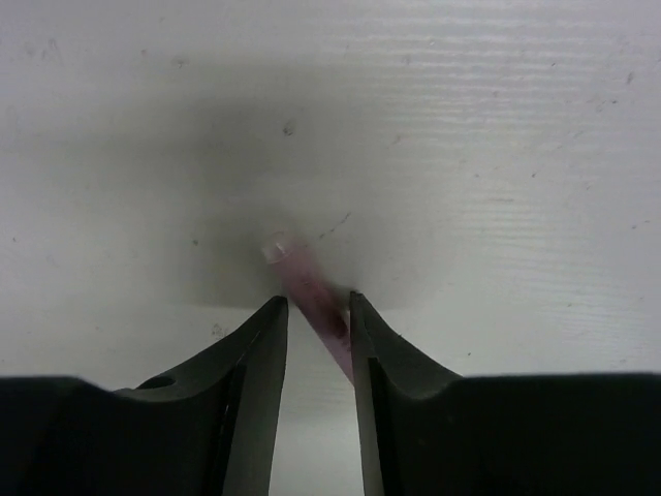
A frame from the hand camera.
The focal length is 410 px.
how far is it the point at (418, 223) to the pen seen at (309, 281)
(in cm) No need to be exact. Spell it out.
Four centimetres

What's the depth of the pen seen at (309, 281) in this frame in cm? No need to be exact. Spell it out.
Fifteen centimetres

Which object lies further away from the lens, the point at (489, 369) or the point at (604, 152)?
The point at (489, 369)

